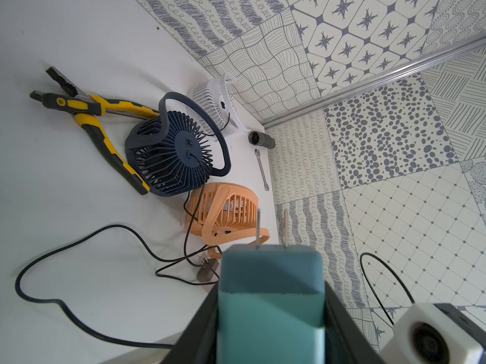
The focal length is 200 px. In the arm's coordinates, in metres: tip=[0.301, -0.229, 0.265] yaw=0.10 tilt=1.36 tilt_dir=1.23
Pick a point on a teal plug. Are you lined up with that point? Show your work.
Teal plug: at (270, 284)
Where the gripper would land if lowered vertically: (23, 313)
Gap right in the picture ≈ -0.021 m (as if seen from straight overhead; perspective puts the point's pixel right of the landing spot)
Gap up in the picture ≈ 0.000 m
Picture right, in the arm's axes = (cos(yaw), sin(yaw)) = (cos(0.10), sin(0.10)) = (0.995, 0.100)
Picture up, in the arm's axes = (-sin(yaw), cos(yaw)) = (-0.100, 0.995)
Move = gap right · picture right + gap up · picture up = -0.021 · (0.995, 0.100) + 0.000 · (-0.100, 0.995) = (-0.021, -0.002) m
Goal = tip + move = (0.301, -0.229) + (-0.021, -0.002) = (0.280, -0.231) m
Length of the move = √((-0.021)² + (-0.002)²) = 0.021 m
Lined up (within 0.02 m)? 0.021 ≥ 0.02, so no
